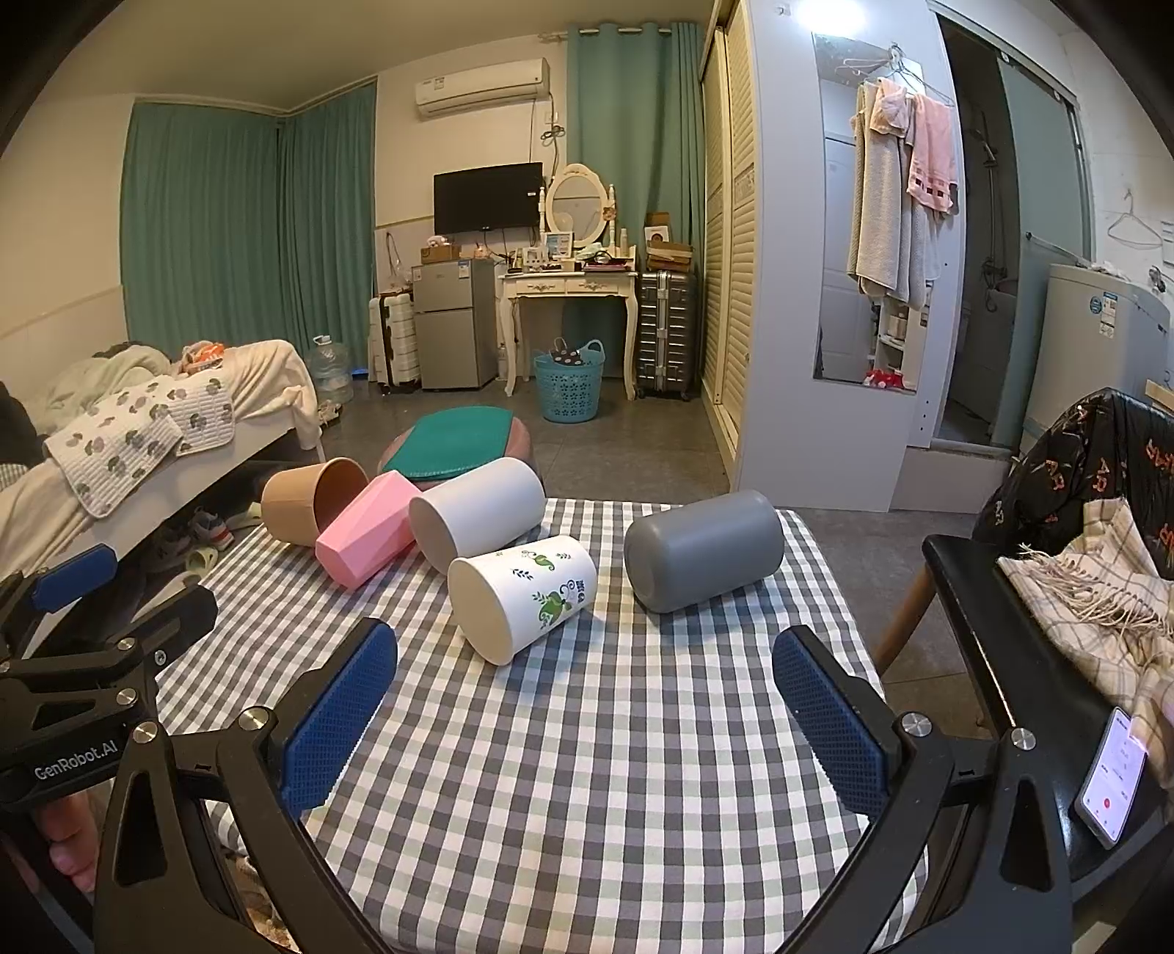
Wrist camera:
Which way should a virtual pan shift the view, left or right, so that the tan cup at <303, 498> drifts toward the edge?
Right.
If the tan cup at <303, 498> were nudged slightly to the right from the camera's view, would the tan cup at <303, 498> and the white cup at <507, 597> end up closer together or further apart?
Closer together.
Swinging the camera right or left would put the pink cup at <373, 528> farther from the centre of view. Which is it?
Right.
